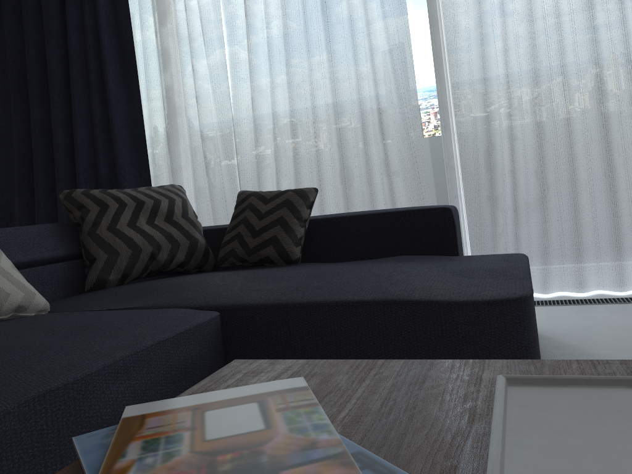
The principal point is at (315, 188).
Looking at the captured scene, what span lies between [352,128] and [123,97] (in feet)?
5.01

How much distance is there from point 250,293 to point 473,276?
26.9 inches

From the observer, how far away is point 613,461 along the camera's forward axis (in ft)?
1.42

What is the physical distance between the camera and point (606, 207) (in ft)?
8.32

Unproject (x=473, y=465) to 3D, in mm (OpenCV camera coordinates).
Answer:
(132, 233, 459)

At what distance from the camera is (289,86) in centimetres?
310

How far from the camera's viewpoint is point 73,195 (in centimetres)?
234

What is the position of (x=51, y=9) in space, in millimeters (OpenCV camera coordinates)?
(-1753, -1185, 3614)

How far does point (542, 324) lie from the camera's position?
215cm

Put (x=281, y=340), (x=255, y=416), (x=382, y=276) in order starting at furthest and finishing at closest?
(x=382, y=276) > (x=281, y=340) > (x=255, y=416)

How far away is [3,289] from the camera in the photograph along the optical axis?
161 centimetres

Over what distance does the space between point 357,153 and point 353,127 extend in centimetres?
15

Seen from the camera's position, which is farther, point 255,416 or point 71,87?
point 71,87

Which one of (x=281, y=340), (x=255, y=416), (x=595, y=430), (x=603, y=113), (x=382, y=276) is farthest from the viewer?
(x=603, y=113)

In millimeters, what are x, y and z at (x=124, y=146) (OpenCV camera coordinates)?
(-1214, -266, 3466)

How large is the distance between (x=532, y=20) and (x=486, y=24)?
209 millimetres

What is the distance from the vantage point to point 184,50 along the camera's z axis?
339cm

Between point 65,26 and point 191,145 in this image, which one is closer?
point 191,145

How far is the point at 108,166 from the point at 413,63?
204cm

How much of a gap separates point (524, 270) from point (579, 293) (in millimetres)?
1161

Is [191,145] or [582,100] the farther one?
[191,145]

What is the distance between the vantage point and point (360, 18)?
9.91ft

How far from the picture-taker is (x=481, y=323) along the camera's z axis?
4.46ft
